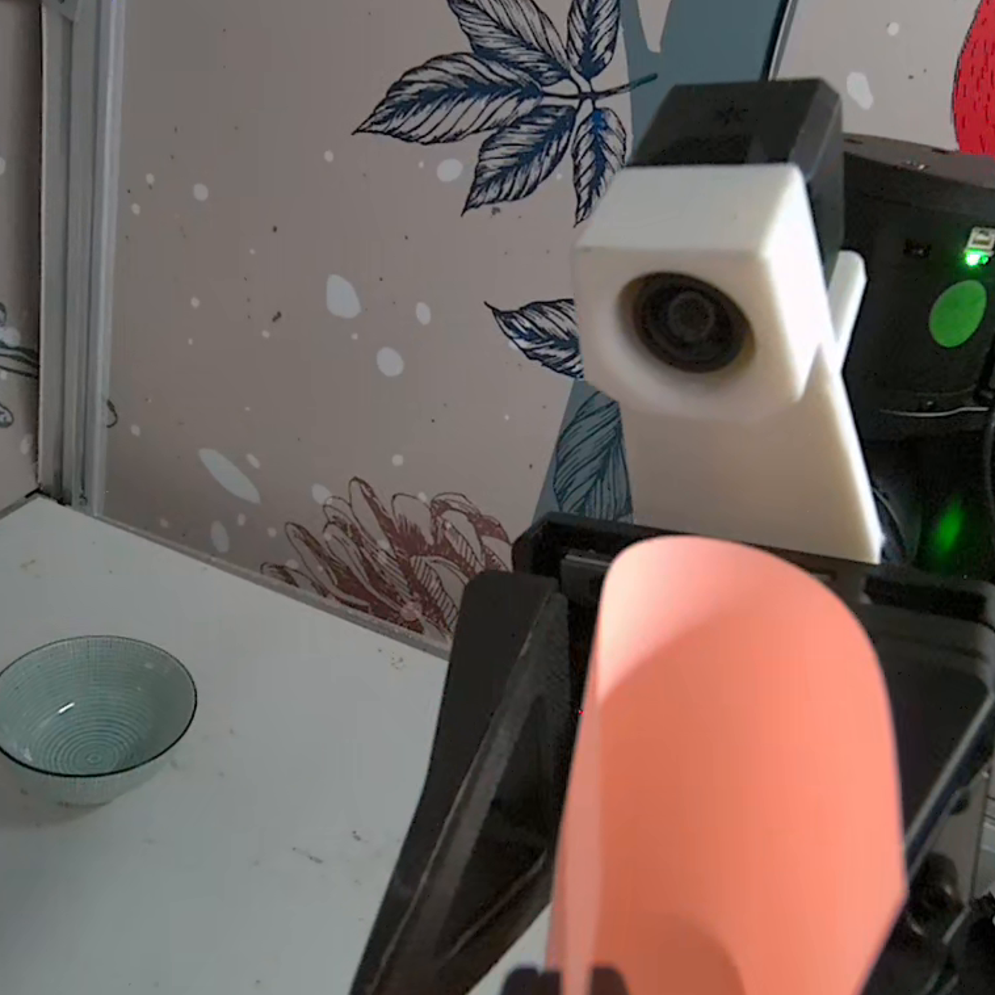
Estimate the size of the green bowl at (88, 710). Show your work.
Physical size ≈ 9.8 cm
Opposite edges: (32, 649), (148, 765)
Apparent size = sqrt((148 - 32)^2 + (765 - 649)^2) = 164 px
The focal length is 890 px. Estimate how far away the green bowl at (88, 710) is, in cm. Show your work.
Depth = focal length * physical size / apparent size = 890 * 9.8 / 164 = 53.2 cm
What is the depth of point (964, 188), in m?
0.20
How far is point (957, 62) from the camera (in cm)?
58.7
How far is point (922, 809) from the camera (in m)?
0.13
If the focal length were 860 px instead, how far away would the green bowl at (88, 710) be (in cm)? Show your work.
Depth = focal length * physical size / apparent size = 860 * 9.8 / 164 = 51.4 cm
